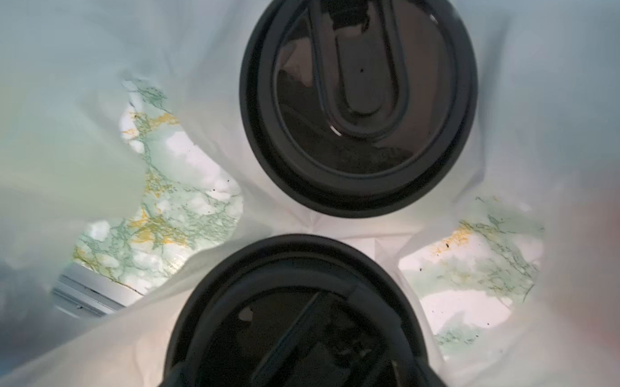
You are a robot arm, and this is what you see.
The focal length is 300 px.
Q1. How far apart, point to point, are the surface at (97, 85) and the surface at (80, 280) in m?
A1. approx 0.176 meters

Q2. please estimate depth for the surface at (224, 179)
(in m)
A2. I'd say 0.282 meters.

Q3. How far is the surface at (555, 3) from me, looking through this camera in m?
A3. Close to 0.299 meters.

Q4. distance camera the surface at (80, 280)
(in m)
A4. About 0.273 meters from the camera.

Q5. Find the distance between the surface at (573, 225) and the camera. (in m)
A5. I'd estimate 0.297 meters.

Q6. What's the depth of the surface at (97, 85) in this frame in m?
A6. 0.276 meters or so.

